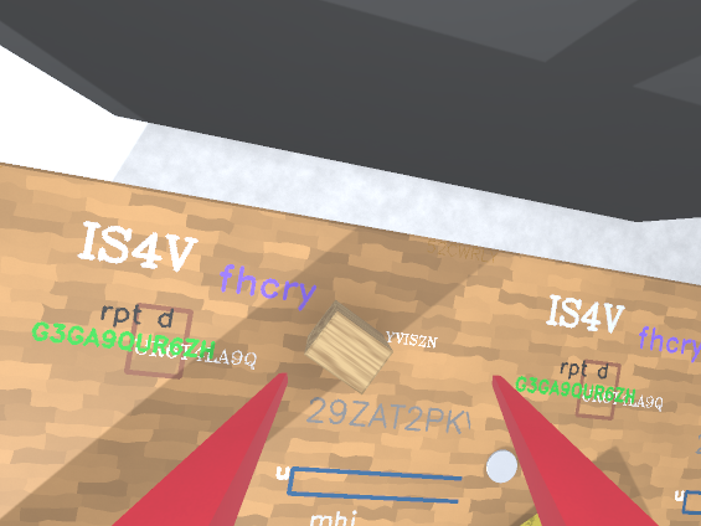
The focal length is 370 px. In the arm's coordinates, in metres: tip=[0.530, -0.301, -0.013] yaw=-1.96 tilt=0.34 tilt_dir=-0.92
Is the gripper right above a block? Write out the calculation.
Block: pixel (348, 347)
Going straight down, the gripper lands at: (369, 335)
Error right in the picture: about -0.012 m
Error up in the picture: about -0.006 m
Picture right, in the arm's axes = (cos(yaw), sin(yaw)) = (cos(-1.96), sin(-1.96)) = (-0.379, -0.925)
Picture up, in the arm's axes = (-sin(yaw), cos(yaw)) = (0.925, -0.379)
Move = error right * picture right + error up * picture up = -0.012 * (-0.379, -0.925) + (-0.006) * (0.925, -0.379) = (-0.001, 0.013) m
Goal = tip + move = (0.530, -0.301) + (-0.001, 0.013) = (0.529, -0.288) m
Distance to move = sqrt((-0.001)^2 + 0.013^2) = 0.013 m
Lined up (within 0.02 m)? 0.013 < 0.02, so yes
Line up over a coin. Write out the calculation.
Coin: pixel (501, 465)
Going straight down, the gripper lands at: (369, 335)
Error right in the picture: about 0.104 m
Error up in the picture: about -0.110 m
Picture right, in the arm's axes = (cos(yaw), sin(yaw)) = (cos(-1.96), sin(-1.96)) = (-0.379, -0.925)
Picture up, in the arm's axes = (-sin(yaw), cos(yaw)) = (0.925, -0.379)
Move = error right * picture right + error up * picture up = 0.104 * (-0.379, -0.925) + (-0.110) * (0.925, -0.379) = (-0.141, -0.055) m
Goal = tip + move = (0.530, -0.301) + (-0.141, -0.055) = (0.389, -0.356) m
Distance to move = sqrt((-0.141)^2 + (-0.055)^2) = 0.151 m
Lined up to begin with (within 0.02 m)? 0.151 >= 0.02, so no
